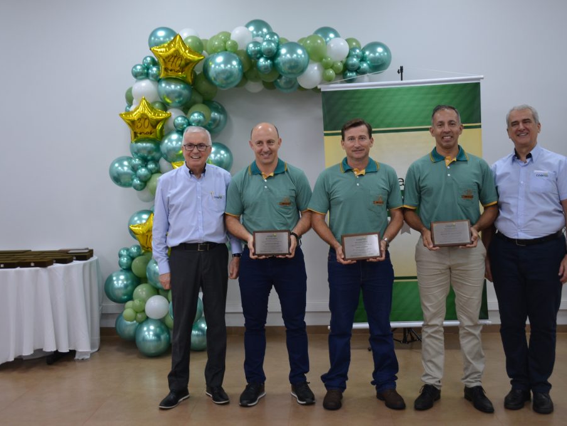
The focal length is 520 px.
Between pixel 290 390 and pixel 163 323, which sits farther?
pixel 163 323

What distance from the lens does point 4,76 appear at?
5.06 metres

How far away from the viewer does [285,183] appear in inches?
123

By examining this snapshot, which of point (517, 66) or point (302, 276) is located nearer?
point (302, 276)

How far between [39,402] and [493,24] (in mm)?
4795

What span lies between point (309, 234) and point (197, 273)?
74.9 inches

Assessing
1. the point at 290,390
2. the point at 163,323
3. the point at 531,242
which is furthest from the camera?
the point at 163,323

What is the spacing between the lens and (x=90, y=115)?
5015mm

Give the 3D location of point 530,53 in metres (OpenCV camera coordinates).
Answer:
(2.25, -1.45, 4.72)

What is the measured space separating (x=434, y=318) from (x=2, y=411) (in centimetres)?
275

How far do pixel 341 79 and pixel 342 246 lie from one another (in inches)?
84.6

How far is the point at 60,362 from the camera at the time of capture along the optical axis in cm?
428

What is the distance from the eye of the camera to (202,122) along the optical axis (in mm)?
4317

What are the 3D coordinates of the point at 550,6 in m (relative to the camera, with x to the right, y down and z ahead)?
(2.42, -1.87, 4.70)

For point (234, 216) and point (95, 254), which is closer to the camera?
point (234, 216)

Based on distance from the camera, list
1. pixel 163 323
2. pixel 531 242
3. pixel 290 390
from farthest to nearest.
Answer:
pixel 163 323 > pixel 290 390 > pixel 531 242

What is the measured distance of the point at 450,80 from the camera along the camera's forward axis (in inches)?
166

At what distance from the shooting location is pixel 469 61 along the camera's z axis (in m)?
4.77

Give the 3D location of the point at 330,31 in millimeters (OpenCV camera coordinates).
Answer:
(410, -1564, 4502)

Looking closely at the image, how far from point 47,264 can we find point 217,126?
1818 mm

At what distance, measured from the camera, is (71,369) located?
4100 mm

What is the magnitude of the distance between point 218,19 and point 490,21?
2515 millimetres

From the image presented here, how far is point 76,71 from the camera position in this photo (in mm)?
5016
